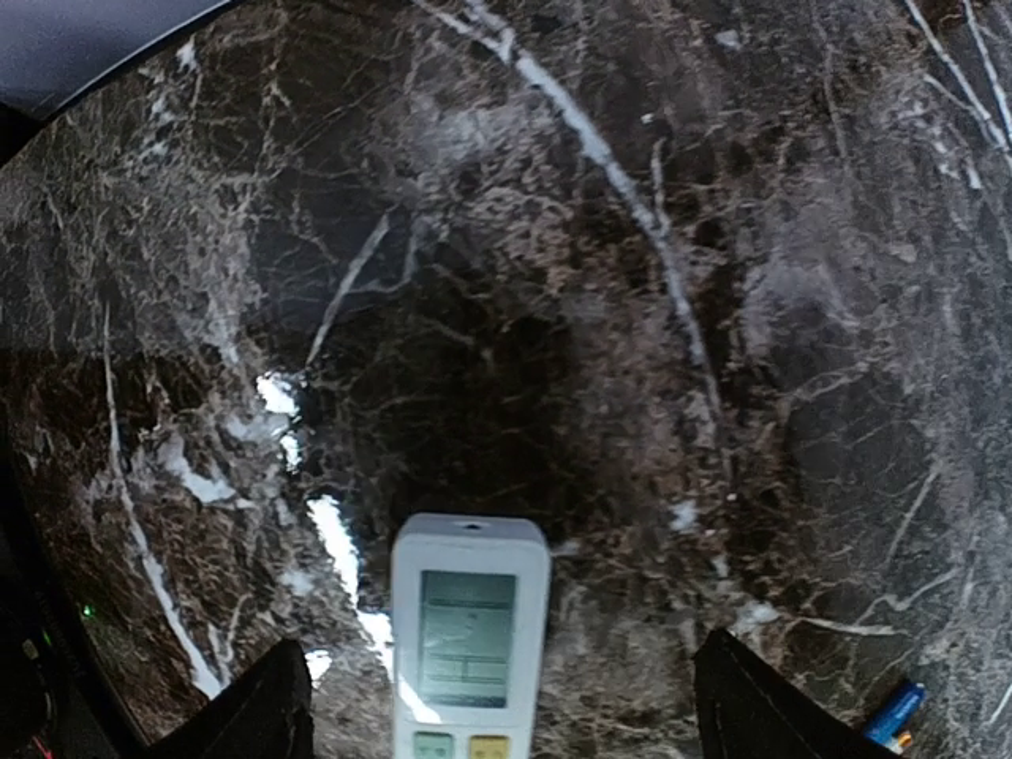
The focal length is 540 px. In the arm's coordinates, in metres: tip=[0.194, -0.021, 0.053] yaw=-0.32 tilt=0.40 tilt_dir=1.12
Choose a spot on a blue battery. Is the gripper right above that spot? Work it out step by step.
Blue battery: at (894, 715)
Going straight down, the gripper lands at: (499, 618)
Gap right in the image ≈ 0.141 m
Gap up in the image ≈ -0.069 m
Image right, in the arm's axes = (cos(yaw), sin(yaw)) = (cos(-0.32), sin(-0.32)) = (0.949, -0.315)
Image up, in the arm's axes = (-sin(yaw), cos(yaw)) = (0.315, 0.949)
Move = gap right * image right + gap up * image up = 0.141 * (0.949, -0.315) + (-0.069) * (0.315, 0.949) = (0.112, -0.110) m
Goal = tip + move = (0.194, -0.021) + (0.112, -0.110) = (0.306, -0.131) m
Distance to move = sqrt(0.112^2 + (-0.110)^2) = 0.157 m
Lined up (within 0.02 m)? 0.157 >= 0.02, so no
